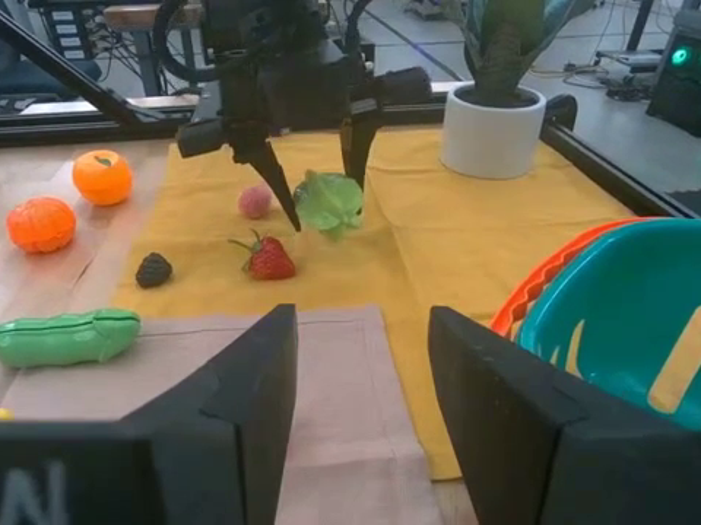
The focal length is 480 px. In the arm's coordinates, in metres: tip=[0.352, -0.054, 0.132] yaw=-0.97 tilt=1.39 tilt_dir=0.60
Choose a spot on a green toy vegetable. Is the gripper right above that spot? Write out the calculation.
Green toy vegetable: at (63, 340)
Where the gripper would land: below the picture
Gap right in the picture: about -0.162 m
Gap up in the picture: about 0.134 m
Picture right, in the arm's axes = (cos(yaw), sin(yaw)) = (cos(-0.97), sin(-0.97)) = (0.565, -0.825)
Picture up, in the arm's axes = (-sin(yaw), cos(yaw)) = (0.825, 0.565)
Move = gap right * picture right + gap up * picture up = -0.162 * (0.565, -0.825) + 0.134 * (0.825, 0.565) = (0.019, 0.209) m
Goal = tip + move = (0.352, -0.054) + (0.019, 0.209) = (0.371, 0.155) m
Length of the move = sqrt(0.019^2 + 0.209^2) = 0.210 m
Lined up (within 0.02 m)? 0.210 >= 0.02, so no
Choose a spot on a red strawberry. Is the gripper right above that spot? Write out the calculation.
Red strawberry: at (270, 267)
Where the gripper would land: below the picture
Gap right in the picture: about -0.044 m
Gap up in the picture: about 0.218 m
Picture right, in the arm's axes = (cos(yaw), sin(yaw)) = (cos(-0.97), sin(-0.97)) = (0.565, -0.825)
Picture up, in the arm's axes = (-sin(yaw), cos(yaw)) = (0.825, 0.565)
Move = gap right * picture right + gap up * picture up = -0.044 * (0.565, -0.825) + 0.218 * (0.825, 0.565) = (0.155, 0.159) m
Goal = tip + move = (0.352, -0.054) + (0.155, 0.159) = (0.507, 0.105) m
Length of the move = sqrt(0.155^2 + 0.159^2) = 0.222 m
Lined up (within 0.02 m)? 0.222 >= 0.02, so no
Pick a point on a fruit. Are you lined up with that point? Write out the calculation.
Fruit: at (102, 175)
Where the gripper would land: below the picture
Gap right in the picture: about -0.209 m
Gap up in the picture: about 0.336 m
Picture right, in the arm's axes = (cos(yaw), sin(yaw)) = (cos(-0.97), sin(-0.97)) = (0.565, -0.825)
Picture up, in the arm's axes = (-sin(yaw), cos(yaw)) = (0.825, 0.565)
Move = gap right * picture right + gap up * picture up = -0.209 * (0.565, -0.825) + 0.336 * (0.825, 0.565) = (0.159, 0.362) m
Goal = tip + move = (0.352, -0.054) + (0.159, 0.362) = (0.511, 0.308) m
Length of the move = sqrt(0.159^2 + 0.362^2) = 0.395 m
Lined up (within 0.02 m)? 0.395 >= 0.02, so no
